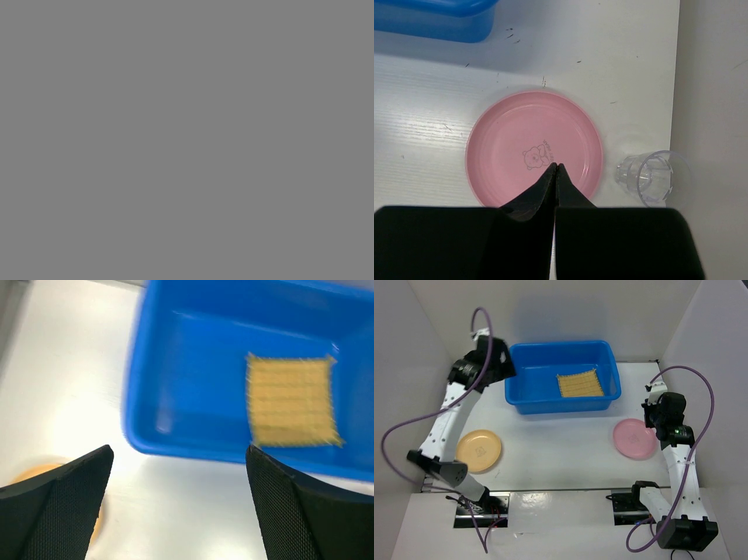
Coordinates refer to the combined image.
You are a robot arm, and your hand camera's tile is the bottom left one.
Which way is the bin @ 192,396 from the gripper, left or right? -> right
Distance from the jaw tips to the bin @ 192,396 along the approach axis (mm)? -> 296 millimeters
